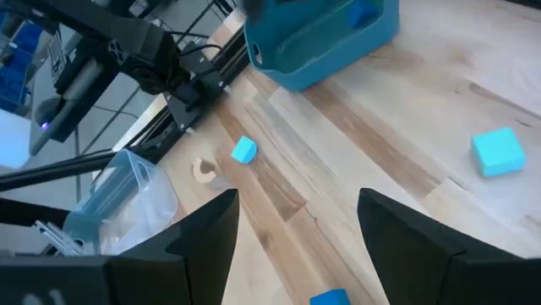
**Question:** Give the horizontal offset in the image from the fingertips to the blue block located at 500,157. (Unit: m)
**Answer:** right by 0.181

**Question:** Along the approach axis only, how far from the fingertips to the blue block located at 500,157 (m)?
**Answer:** 0.120

